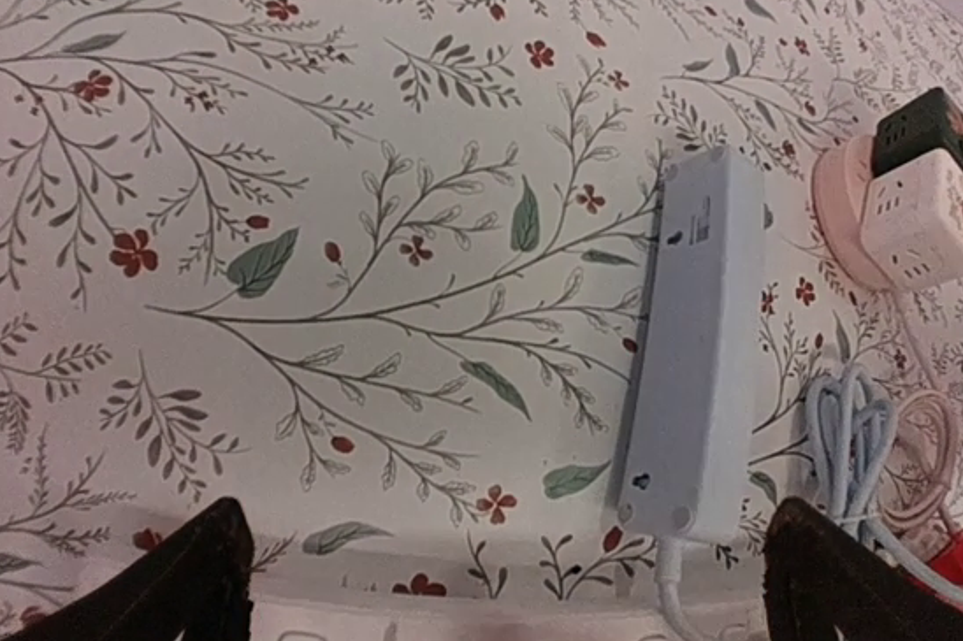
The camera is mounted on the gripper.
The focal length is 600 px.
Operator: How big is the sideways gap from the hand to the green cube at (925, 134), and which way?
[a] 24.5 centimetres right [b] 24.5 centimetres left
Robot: [a]
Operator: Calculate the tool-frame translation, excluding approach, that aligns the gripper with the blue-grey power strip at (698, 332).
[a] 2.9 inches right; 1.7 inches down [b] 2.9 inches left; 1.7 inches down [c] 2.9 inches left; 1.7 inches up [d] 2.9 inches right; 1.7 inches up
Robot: [a]
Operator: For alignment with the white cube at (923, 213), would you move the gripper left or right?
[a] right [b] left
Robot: [a]
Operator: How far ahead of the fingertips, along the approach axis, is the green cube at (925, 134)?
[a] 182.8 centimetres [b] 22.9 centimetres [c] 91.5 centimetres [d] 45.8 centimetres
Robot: [b]
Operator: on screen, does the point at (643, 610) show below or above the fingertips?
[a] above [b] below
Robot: [b]
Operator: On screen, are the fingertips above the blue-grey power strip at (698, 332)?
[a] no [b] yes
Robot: [a]
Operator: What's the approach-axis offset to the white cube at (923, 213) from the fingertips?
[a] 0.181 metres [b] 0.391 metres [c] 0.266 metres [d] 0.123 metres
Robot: [a]
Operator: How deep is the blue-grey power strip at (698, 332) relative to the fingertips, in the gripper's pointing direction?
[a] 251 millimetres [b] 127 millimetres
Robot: [b]
